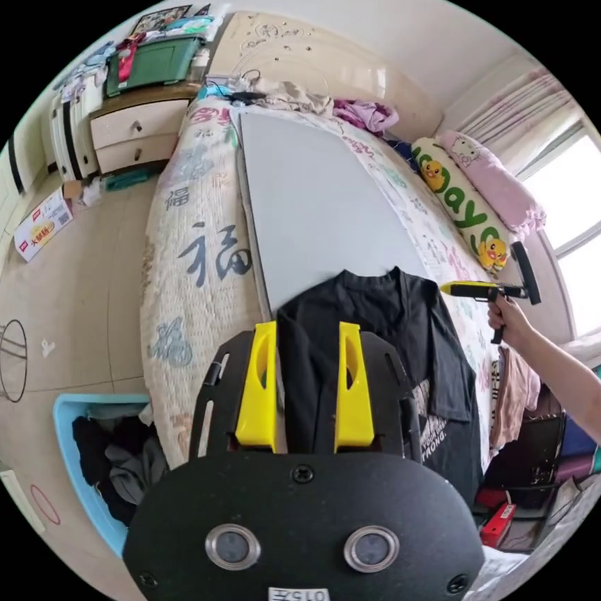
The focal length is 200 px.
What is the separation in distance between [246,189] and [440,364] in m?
0.595

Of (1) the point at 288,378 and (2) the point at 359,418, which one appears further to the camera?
(1) the point at 288,378

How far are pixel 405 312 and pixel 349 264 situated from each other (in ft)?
0.530

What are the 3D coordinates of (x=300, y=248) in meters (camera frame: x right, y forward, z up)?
(-0.001, 0.353, 0.095)

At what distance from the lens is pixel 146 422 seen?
0.405 meters

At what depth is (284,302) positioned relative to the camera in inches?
11.72

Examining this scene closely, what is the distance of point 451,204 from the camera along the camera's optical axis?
0.984m

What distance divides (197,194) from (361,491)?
1.546 feet

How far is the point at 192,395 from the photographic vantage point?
22.0 centimetres

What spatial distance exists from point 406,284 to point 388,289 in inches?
3.03

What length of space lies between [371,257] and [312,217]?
0.159 metres

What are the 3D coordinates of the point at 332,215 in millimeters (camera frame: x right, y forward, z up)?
(73, 437, 202)

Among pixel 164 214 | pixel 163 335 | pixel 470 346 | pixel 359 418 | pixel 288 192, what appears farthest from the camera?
pixel 470 346

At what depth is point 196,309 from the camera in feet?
0.888

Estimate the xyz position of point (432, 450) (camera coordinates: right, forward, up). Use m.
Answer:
(0.285, 0.278, -0.315)

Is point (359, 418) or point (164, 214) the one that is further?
point (164, 214)

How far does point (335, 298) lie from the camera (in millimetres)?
326

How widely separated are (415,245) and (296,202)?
425mm

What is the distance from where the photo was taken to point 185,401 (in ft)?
0.707

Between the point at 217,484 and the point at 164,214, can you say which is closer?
the point at 217,484

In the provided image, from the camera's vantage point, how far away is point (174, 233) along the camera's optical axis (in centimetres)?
30.3

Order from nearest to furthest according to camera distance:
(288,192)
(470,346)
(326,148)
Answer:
(288,192), (470,346), (326,148)

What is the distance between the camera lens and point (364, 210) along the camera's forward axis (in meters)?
0.509
